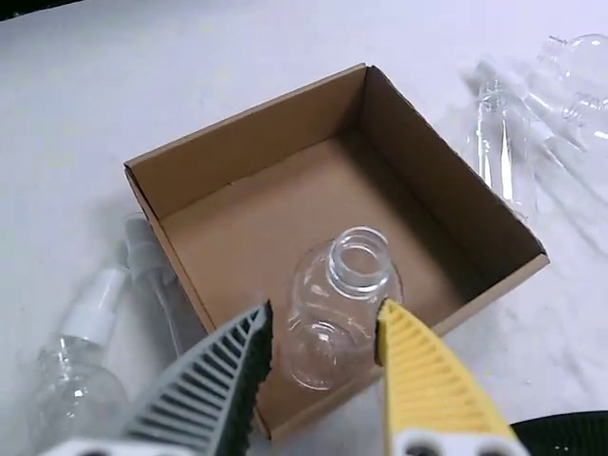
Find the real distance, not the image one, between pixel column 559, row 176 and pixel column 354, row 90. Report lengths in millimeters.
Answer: ~150mm
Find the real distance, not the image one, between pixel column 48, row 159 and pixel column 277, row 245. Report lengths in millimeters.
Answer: ~187mm
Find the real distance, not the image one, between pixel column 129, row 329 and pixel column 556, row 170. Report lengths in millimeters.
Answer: ~295mm
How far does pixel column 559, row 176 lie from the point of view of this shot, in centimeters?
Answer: ~29.1cm
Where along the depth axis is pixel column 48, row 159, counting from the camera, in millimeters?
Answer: ~317mm
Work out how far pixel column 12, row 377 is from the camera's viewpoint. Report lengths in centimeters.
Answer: ~24.8cm
